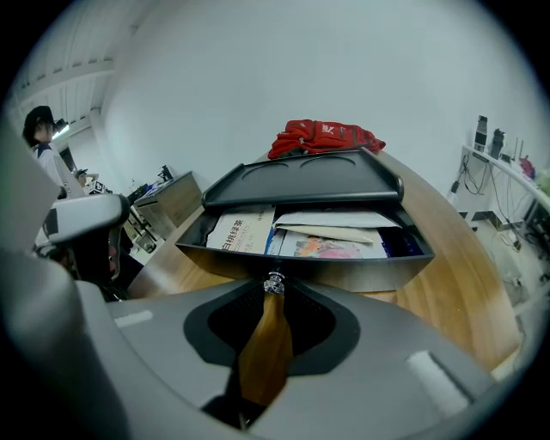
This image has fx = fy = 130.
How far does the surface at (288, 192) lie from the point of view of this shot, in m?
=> Its depth is about 0.146 m.
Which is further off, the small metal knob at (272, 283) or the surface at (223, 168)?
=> The more distant is the surface at (223, 168).
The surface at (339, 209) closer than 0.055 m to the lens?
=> No
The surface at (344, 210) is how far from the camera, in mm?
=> Approximately 129 mm.
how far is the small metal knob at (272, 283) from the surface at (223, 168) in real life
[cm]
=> I'd say 120.5 cm.
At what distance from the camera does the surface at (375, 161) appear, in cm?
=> 13.8 cm.
